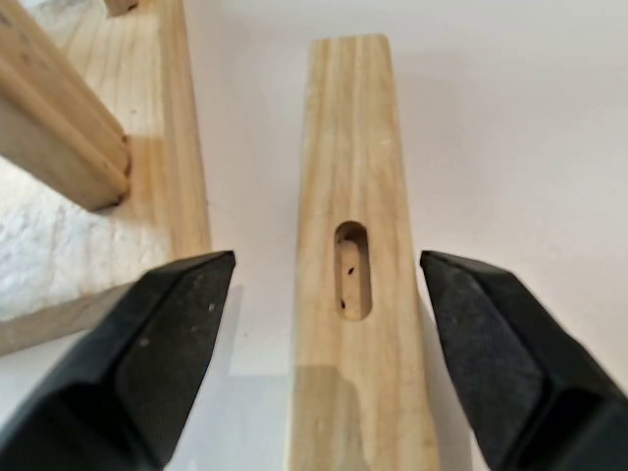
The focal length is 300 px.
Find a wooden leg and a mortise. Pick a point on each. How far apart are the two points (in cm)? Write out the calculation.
Wooden leg: at (85, 166), depth: about 9.3 cm
Mortise: at (354, 301), depth: about 9.5 cm
Offset across the image: about 9.4 cm
Depth offset = 9.5 - 9.3 = 0.2 cm
Straight-line distance = sqrt(offset across the image^2 + depth offset^2) = sqrt(9.4^2 + 0.2^2) = 9.4 cm
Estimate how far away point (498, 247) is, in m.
0.110
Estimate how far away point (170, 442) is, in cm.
6.5
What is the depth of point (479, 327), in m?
0.068
